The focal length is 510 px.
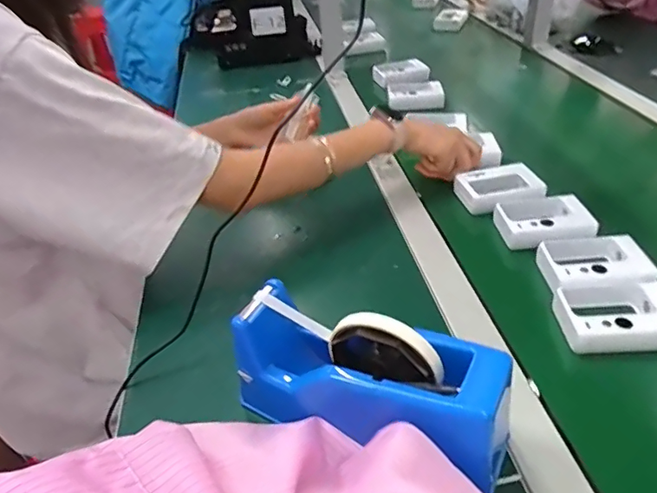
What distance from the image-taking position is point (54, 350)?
1.875 ft

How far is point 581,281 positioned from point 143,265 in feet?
1.396

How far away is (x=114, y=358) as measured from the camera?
601 millimetres

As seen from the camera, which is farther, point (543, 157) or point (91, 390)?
point (543, 157)

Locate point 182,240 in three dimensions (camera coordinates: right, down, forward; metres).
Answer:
(-0.148, -0.005, 0.520)

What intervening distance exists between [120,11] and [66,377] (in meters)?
1.443

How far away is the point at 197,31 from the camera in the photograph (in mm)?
1309

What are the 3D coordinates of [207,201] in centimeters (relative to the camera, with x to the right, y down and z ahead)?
(-12.7, -4.6, 53.9)

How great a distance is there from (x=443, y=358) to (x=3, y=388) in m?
0.510

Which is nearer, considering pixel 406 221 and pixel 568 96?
pixel 406 221

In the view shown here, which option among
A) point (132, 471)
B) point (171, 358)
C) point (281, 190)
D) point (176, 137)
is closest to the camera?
point (132, 471)

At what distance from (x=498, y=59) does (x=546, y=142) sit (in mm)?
248

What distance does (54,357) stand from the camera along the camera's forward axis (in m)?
0.572

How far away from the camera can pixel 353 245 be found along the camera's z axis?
1.953 feet

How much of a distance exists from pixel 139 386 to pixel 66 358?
180mm

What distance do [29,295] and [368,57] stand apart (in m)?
0.920

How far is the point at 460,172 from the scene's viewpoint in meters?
0.668

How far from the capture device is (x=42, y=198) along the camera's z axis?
0.477 metres

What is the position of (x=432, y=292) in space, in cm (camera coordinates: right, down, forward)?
(10.8, 4.8, 52.7)

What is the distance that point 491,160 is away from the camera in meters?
0.704

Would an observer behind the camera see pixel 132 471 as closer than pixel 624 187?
Yes

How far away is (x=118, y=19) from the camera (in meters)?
1.656

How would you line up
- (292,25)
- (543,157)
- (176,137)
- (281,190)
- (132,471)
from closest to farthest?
(132,471) < (176,137) < (281,190) < (292,25) < (543,157)
